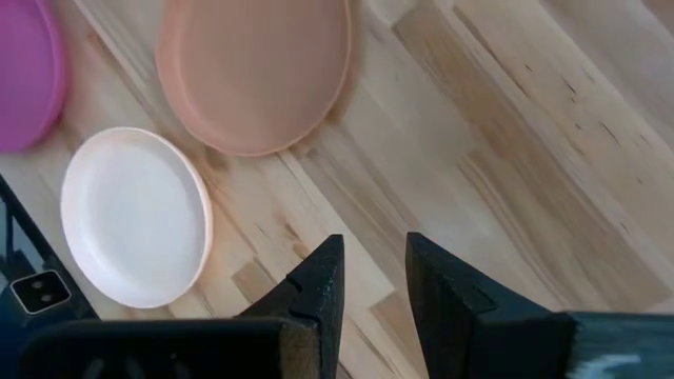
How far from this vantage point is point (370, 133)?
0.292 m

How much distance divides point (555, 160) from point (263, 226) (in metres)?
0.255

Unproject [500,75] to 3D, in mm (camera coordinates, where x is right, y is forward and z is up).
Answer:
(121, 261, 89)

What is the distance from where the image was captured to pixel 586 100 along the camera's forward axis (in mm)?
248

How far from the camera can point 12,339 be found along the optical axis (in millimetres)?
349

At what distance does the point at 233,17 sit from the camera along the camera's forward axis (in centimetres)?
31.4

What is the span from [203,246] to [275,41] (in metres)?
0.205

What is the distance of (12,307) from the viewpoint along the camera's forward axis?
0.352m

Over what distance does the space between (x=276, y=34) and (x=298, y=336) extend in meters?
0.313

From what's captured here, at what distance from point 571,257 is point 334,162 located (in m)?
0.204

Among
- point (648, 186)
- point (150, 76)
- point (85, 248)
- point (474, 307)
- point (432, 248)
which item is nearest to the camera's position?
point (474, 307)

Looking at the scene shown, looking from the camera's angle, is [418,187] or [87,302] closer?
[418,187]

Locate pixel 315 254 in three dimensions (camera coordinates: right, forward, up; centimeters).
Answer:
(-0.7, 8.8, -1.6)

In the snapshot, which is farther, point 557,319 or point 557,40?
point 557,40

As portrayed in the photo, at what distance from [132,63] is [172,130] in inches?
3.25

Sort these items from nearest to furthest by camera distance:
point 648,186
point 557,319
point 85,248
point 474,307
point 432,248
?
point 557,319 → point 474,307 → point 432,248 → point 648,186 → point 85,248

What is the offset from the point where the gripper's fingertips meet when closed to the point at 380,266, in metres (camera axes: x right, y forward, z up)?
(0.023, 0.194, -0.049)

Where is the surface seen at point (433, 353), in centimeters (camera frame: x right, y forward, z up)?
(2.2, 8.2, -3.9)

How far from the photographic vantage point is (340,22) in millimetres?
289

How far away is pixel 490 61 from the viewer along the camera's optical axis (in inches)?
10.32

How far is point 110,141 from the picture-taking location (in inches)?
14.13

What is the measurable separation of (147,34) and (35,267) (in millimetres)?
296

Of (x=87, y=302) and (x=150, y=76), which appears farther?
(x=87, y=302)

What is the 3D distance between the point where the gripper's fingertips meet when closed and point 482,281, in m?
0.041

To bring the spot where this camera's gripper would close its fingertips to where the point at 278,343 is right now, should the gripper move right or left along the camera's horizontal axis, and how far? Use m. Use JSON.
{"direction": "left", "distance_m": 0.017}

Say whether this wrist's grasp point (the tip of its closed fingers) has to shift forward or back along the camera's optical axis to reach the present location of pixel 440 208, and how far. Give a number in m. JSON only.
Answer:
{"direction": "forward", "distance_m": 0.175}

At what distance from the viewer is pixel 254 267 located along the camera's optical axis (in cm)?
33.8
